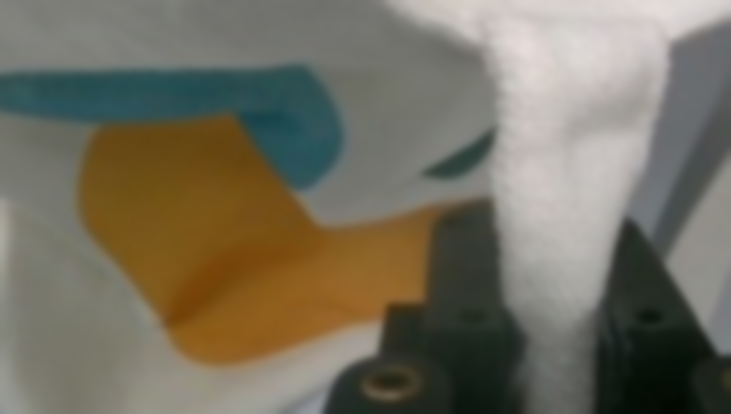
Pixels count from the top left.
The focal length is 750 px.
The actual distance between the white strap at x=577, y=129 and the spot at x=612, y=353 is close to 1.0 inches.
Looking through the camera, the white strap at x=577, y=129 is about 3.3 inches away.
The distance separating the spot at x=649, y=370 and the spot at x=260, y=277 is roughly 6.2 inches.
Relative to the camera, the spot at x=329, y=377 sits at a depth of 8.8 inches.
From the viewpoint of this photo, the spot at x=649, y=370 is 2.9 inches away.
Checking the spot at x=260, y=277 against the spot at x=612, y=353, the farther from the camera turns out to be the spot at x=260, y=277.
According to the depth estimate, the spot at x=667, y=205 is 10.2 inches from the camera.
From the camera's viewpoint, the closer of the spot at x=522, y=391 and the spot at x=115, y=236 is the spot at x=522, y=391.
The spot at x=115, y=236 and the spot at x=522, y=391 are 4.9 inches apart.
